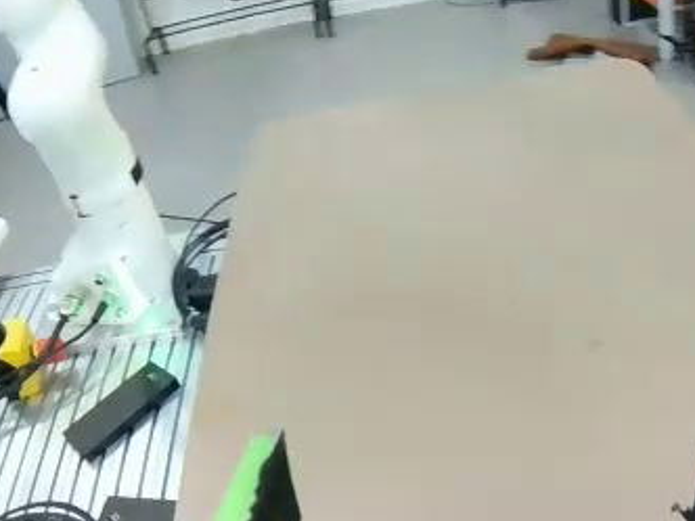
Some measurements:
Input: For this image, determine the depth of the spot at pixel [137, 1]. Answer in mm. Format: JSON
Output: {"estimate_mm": 4138}
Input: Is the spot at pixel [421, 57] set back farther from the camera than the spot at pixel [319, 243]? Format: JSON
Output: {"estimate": true}
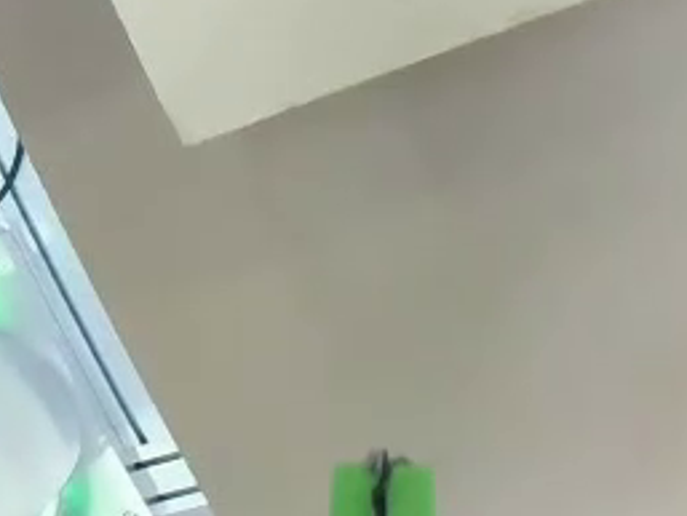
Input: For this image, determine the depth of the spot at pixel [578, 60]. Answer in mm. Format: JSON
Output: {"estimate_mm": 375}
